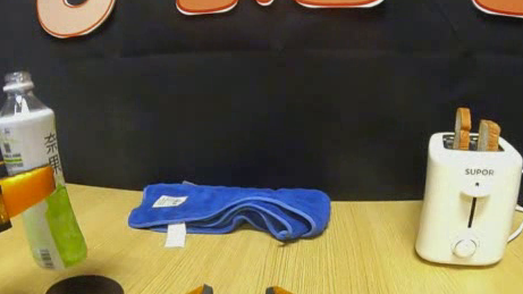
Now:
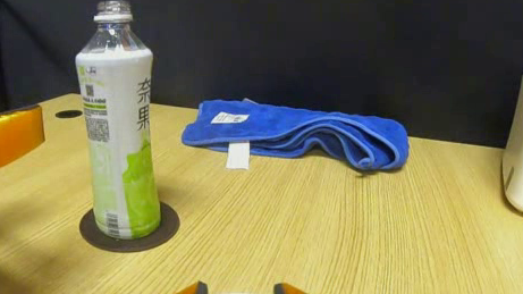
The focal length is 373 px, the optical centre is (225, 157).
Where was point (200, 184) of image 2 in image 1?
[142, 261]
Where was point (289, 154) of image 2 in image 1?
[220, 231]
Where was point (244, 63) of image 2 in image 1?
[178, 146]
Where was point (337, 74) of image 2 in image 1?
[261, 151]
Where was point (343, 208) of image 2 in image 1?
[263, 273]
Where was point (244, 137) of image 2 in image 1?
[181, 219]
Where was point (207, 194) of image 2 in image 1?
[148, 269]
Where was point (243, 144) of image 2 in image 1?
[180, 225]
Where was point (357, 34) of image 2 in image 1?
[275, 115]
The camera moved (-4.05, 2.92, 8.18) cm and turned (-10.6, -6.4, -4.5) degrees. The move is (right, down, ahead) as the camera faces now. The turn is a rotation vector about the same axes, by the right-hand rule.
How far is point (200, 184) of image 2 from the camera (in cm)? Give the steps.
Same point in image 1: (142, 261)
Lens distortion: too large to triangulate
Estimated depth: about 45.1 cm
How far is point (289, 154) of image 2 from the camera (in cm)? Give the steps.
Same point in image 1: (220, 231)
Lens distortion: too large to triangulate
Estimated depth: about 53.5 cm
